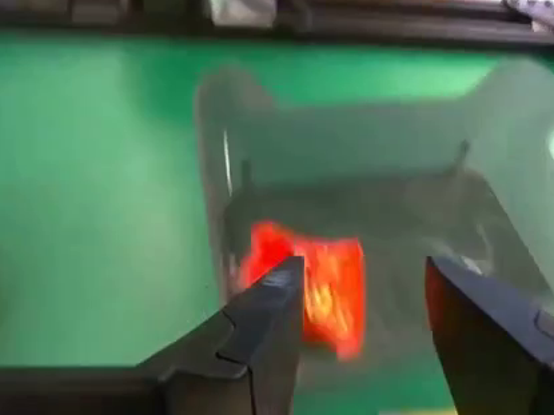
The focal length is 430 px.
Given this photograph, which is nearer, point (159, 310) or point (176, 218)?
point (159, 310)

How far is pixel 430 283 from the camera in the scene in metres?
0.100

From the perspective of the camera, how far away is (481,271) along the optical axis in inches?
9.48

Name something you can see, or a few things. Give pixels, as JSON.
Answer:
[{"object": "orange-red candy", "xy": [309, 286]}]

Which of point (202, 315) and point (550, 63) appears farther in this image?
point (550, 63)

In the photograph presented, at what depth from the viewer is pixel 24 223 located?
0.245 m

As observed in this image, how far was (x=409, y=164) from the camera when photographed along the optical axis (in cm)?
28.6

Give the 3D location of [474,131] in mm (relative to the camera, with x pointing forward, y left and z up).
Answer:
(274, -132, 51)

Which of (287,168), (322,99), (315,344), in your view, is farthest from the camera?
(322,99)

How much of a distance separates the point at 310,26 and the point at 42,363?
0.304 metres

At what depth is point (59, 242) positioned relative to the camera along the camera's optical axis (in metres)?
0.239

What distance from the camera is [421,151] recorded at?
11.04 inches

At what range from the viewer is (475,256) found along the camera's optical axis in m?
0.246

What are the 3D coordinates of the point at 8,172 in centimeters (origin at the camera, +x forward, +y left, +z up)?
(26.3, 14.9, 1.9)

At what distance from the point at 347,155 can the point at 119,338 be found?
6.33 inches

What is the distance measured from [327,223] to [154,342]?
0.110 meters

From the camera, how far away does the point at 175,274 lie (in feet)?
0.763

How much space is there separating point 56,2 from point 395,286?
0.327 metres
